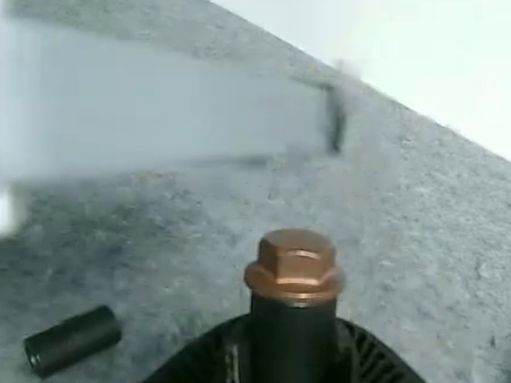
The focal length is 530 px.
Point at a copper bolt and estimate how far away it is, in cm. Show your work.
Position in the image: (296, 267)
Opposite edges: (294, 228), (294, 306)
Apparent span = 306 - 228 = 78 px
Physical span ≈ 1.8 cm
Distance = focal length × physical span / apparent span = 530 × 1.8 / 78 = 12.2 cm
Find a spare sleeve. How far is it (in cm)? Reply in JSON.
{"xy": [72, 341], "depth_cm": 22.0}
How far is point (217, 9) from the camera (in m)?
0.595
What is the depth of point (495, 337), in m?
0.299
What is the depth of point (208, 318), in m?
0.261
